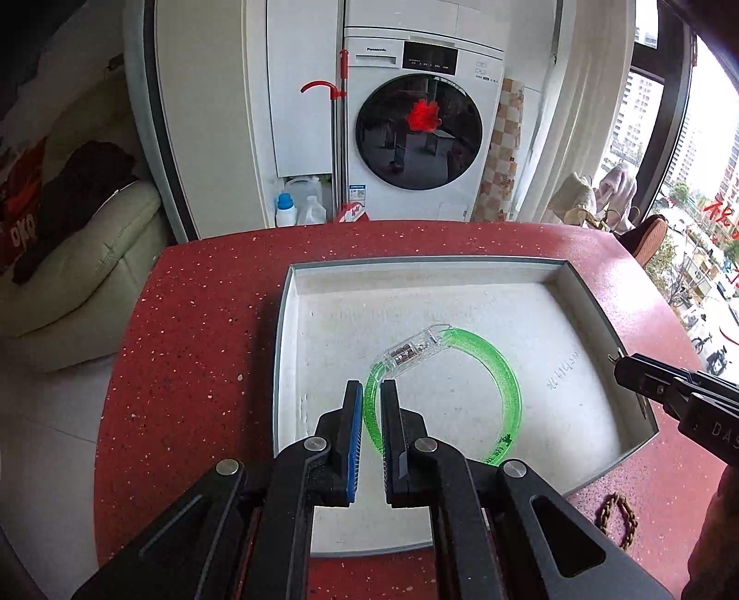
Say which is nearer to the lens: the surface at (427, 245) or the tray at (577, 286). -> The tray at (577, 286)
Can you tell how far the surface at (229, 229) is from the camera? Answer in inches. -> 32.9 inches
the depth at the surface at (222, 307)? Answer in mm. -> 246 millimetres
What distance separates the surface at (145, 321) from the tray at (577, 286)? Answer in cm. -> 46.2 centimetres
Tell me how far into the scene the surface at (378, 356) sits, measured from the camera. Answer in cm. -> 21.7 centimetres
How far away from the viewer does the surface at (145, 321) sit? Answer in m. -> 0.231 metres
